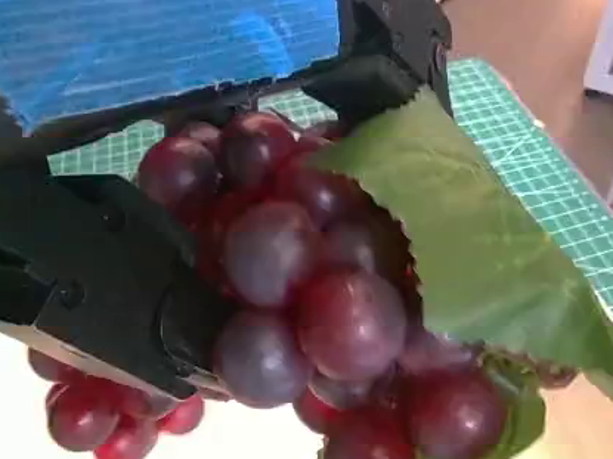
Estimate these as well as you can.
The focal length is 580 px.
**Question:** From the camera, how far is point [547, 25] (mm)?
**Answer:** 1937 mm.

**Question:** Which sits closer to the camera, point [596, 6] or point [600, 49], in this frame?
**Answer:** Point [600, 49].

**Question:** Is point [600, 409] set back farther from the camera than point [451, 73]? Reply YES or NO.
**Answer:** NO.

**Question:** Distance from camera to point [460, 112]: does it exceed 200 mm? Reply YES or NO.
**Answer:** YES.

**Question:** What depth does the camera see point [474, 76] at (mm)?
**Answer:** 416 mm.

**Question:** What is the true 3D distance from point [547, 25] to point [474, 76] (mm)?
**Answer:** 1786 mm.

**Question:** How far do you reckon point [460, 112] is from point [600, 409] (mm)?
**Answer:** 227 mm.

